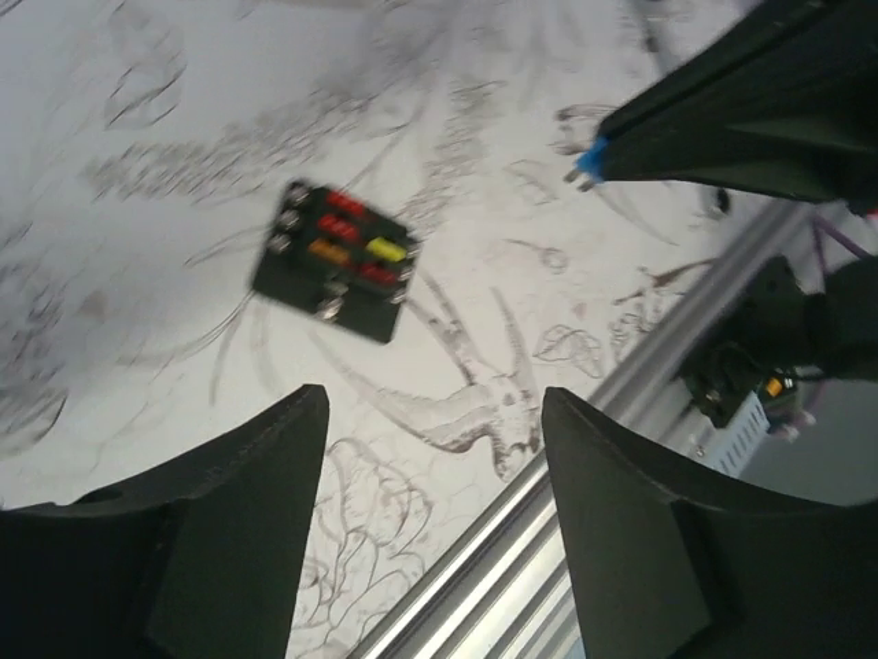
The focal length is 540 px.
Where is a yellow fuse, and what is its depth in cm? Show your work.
Pixel: (382, 247)
Edge pixels: (370, 241), (404, 259)
Span in pixels = sqrt((404 - 370)**2 + (259 - 241)**2) = 38 px
Real span ~ 2.1 cm
Distance = focal length * real span / span in pixels = 540 * 2.1 / 38 = 29.8 cm
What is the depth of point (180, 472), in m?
0.085
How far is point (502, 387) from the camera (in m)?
0.362
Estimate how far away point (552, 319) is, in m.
0.389
